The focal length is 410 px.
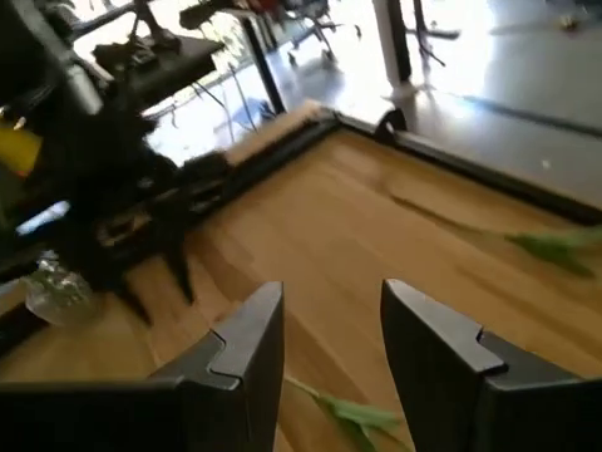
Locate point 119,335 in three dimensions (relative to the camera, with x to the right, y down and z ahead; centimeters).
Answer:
(-26.2, 15.9, 58.8)

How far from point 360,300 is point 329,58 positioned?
10.763 ft

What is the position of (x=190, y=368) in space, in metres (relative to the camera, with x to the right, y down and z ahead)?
(-0.016, 0.021, 0.060)

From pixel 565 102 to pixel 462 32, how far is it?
126.0cm

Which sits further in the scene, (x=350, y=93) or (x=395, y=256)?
(x=350, y=93)

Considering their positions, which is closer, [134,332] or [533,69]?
[134,332]

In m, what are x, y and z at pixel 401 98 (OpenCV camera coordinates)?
(0.639, -0.807, 2.570)

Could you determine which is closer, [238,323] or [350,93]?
[238,323]

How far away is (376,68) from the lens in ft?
9.69

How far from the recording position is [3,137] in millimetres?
273

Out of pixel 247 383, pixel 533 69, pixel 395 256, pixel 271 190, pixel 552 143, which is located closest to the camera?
pixel 247 383

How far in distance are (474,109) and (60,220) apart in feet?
7.74

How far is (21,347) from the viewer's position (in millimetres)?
640

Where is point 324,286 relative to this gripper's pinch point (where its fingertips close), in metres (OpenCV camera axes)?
(0.019, 0.061, 0.423)

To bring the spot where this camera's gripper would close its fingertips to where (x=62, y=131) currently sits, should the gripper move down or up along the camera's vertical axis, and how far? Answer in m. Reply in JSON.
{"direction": "up", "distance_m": 0.080}

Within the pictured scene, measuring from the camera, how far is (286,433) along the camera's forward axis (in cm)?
40.9

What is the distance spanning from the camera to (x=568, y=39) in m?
2.44

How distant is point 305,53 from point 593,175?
8.414ft

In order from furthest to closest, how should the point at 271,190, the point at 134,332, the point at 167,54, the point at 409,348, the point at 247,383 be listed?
the point at 167,54 > the point at 271,190 > the point at 134,332 > the point at 409,348 > the point at 247,383

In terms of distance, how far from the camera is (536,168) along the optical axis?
1.77 m

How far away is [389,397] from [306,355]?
0.11 m

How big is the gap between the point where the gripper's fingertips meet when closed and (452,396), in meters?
0.04

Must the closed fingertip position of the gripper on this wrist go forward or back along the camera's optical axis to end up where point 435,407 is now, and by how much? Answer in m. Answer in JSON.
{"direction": "back", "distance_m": 0.036}

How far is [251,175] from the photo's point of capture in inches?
30.06

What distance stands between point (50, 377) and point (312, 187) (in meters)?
0.48

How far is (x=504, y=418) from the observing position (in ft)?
0.18

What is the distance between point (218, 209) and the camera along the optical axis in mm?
744
